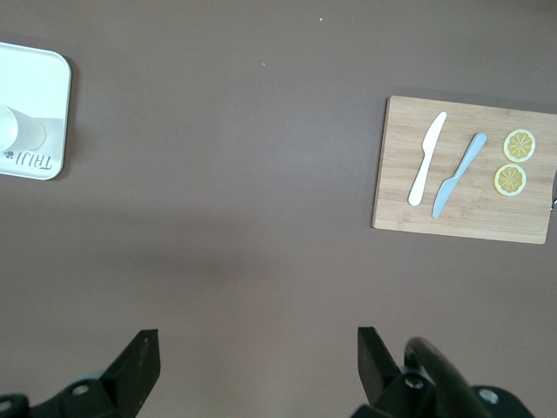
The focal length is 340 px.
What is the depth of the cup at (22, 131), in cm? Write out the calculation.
Actual size: about 6.3 cm
Opposite edges: (22, 113), (22, 150)
Size in the image = 150 - 113 = 37 px
Distance from the camera = focal length * actual size / size in the image = 340 * 6.3 / 37 = 57.9 cm
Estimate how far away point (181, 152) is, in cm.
60.5
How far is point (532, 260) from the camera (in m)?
0.64
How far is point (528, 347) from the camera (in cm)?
66.4
